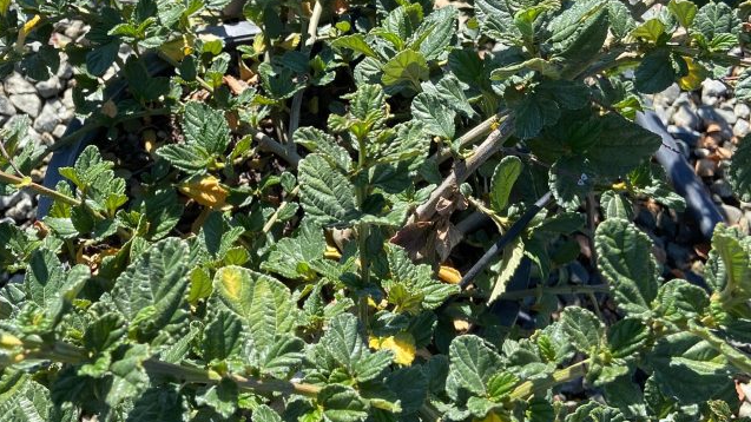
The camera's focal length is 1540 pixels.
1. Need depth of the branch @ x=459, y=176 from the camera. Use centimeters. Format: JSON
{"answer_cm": 134.2}
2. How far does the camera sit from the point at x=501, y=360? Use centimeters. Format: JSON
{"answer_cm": 117.9}
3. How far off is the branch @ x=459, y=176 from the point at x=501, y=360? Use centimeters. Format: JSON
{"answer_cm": 21.0}
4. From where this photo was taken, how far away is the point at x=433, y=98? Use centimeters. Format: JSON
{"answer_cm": 128.2}
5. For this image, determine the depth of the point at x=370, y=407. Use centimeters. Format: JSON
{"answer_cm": 115.5}
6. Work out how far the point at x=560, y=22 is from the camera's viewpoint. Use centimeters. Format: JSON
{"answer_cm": 118.5}
